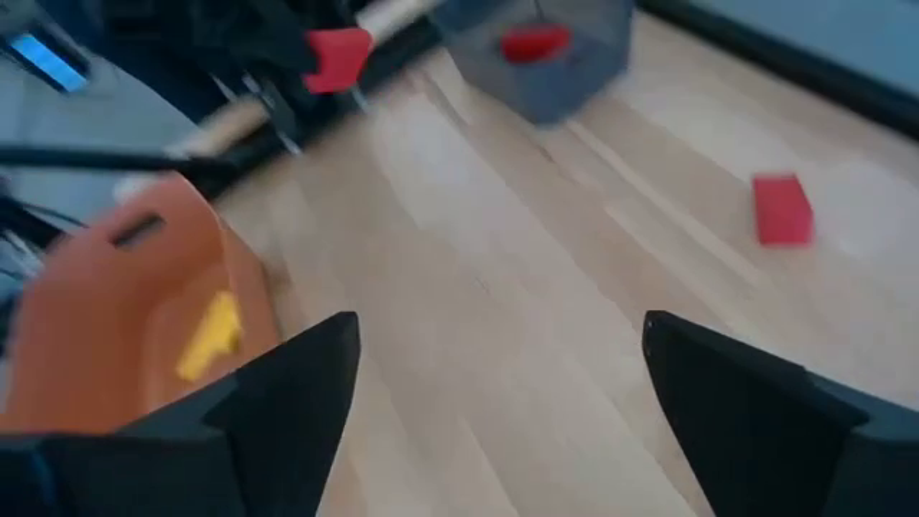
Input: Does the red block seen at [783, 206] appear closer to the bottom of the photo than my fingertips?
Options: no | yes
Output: no
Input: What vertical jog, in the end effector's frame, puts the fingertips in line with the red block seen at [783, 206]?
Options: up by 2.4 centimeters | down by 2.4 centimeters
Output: down by 2.4 centimeters
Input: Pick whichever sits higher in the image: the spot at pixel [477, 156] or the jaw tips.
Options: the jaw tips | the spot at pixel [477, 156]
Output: the spot at pixel [477, 156]
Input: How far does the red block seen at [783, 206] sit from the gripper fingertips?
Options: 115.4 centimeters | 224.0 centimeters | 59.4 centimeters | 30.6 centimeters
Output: 30.6 centimeters
